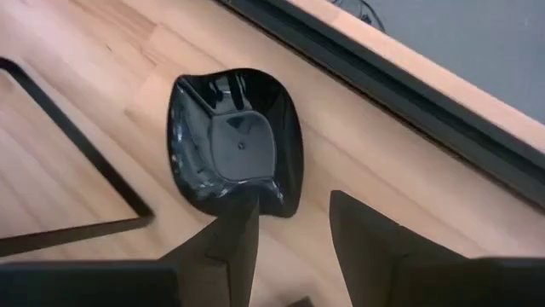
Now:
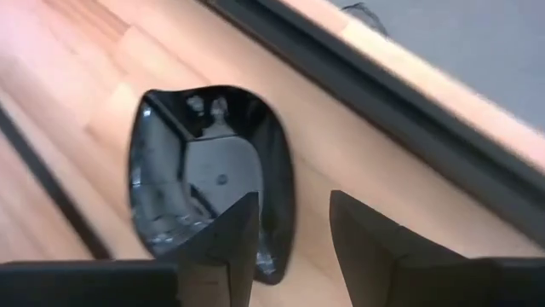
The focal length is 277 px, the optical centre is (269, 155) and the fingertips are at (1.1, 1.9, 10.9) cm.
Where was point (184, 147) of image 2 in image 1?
[210, 120]
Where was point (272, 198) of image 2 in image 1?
[284, 158]
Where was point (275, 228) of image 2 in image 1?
[287, 180]
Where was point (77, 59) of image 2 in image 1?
[112, 54]
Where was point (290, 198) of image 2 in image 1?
[299, 159]
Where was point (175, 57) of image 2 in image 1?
[197, 48]
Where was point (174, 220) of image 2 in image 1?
[212, 173]
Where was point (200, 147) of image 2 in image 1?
[223, 119]
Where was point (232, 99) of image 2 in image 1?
[249, 81]
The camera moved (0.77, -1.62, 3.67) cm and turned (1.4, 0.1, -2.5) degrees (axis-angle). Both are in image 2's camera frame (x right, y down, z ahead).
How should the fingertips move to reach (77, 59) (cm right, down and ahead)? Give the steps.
In image 1: (112, 54)
Lens distortion: small
With the camera's turn undone = (112, 54) rotated by (-1.4, -0.1, 2.5) degrees = (117, 55)
Parallax in x = 117 - 77 = 40 px
Pixels from centre = 117 - 269 = -152 px
Depth = (focal length * move right - pixels from centre * move ahead) / parallax = (277 * 0.77 - (-152) * 3.67) / 40 = (213.29 - (-557.84)) / 40 = 771.13 / 40 = 19.3 cm
Right of the camera ~ -13.5 cm
Down from the camera ~ -6.8 cm
From the fingertips = (right, down, depth) - fingertips = (-13.5, -6.8, 19.3) - (1.1, 1.9, 10.9) = (-14.6, -8.7, 8.4) cm
Between the fingers? no
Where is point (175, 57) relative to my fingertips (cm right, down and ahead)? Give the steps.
In image 1: (197, 48)
Lens distortion: small
With the camera's turn undone = (197, 48) rotated by (-1.4, -0.1, 2.5) degrees = (202, 53)
Parallax in x = 202 - 175 = 27 px
Pixels from centre = 202 - 269 = -67 px
Depth = (focal length * move right - pixels from centre * move ahead) / parallax = (277 * 0.77 - (-67) * 3.67) / 27 = (213.29 - (-245.89)) / 27 = 459.18 / 27 = 17.0 cm
Right of the camera = (x - centre x) * depth / focal length = (175 - 269) * 17.0 / 277 = -5.8 cm
Down from the camera = (y - centre y) * depth / focal length = (57 - 155) * 17.0 / 277 = -6.0 cm
From the fingertips = (right, down, depth) - fingertips = (-5.8, -6.0, 17.0) - (1.1, 1.9, 10.9) = (-6.9, -7.9, 6.1) cm
Between the fingers? no
